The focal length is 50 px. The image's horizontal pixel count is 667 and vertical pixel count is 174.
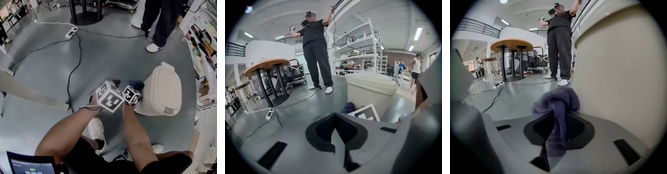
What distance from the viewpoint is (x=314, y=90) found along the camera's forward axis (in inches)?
44.91

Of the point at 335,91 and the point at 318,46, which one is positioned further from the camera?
the point at 335,91

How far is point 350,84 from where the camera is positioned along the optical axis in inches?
11.44

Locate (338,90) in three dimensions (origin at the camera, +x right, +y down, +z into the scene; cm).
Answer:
(8.9, 6.2, 101.9)

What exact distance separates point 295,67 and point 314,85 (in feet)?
5.078

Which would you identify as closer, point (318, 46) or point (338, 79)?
point (318, 46)

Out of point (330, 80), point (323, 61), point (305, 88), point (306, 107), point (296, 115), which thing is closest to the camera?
point (296, 115)

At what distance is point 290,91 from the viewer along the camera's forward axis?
1163 mm

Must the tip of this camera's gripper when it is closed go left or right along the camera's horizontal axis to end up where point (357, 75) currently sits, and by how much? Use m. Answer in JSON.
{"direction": "right", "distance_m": 0.112}

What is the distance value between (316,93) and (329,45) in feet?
7.945

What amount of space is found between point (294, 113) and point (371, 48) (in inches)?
270.45

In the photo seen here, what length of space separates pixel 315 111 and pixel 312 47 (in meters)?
0.961

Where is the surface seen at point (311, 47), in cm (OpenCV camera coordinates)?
(-38.8, -66.1, 68.4)

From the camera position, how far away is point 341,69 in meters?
2.041

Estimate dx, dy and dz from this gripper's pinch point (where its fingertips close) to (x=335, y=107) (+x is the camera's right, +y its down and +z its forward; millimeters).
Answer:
(10, 191, 500)

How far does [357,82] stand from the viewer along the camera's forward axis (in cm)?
23.6

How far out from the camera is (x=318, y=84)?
120.7 centimetres

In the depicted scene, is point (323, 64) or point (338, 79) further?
point (338, 79)

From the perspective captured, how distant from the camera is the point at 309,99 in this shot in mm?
800

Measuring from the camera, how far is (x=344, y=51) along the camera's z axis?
6.583ft

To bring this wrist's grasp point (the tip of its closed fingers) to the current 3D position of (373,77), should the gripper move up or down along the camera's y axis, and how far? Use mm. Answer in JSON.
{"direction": "up", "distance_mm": 94}

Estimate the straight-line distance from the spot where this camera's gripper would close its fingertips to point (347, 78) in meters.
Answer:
0.237

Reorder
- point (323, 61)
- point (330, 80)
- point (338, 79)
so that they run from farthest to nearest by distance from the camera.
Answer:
point (338, 79), point (330, 80), point (323, 61)

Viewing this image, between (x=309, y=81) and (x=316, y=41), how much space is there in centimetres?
160.2

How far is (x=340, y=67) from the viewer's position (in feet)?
6.857

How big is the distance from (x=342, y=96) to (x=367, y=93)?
62.5 cm

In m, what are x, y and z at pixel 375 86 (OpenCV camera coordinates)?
(0.162, -0.004, 0.168)
